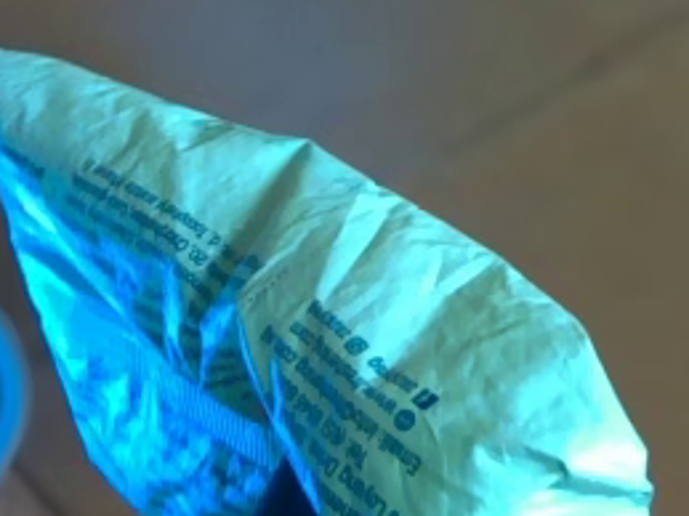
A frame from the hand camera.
Camera-to-surface at (597,448) range? Answer in a sentence. The estimated depth of the surface at (597,448) from the camera is 0.075 metres.
Checking: how far is the surface at (464,418) from my camera right now? Answer in a sentence. The z-distance from the camera to the surface at (464,418) is 0.074 metres.
So how far is the surface at (464,418) from the surface at (597,448)? Answer in a sentence. The surface at (597,448) lies at a distance from the surface at (464,418) of about 0.012 metres.
Are the camera and the surface at (65,445) separated by more than 0.1 metres? Yes or no? Yes.
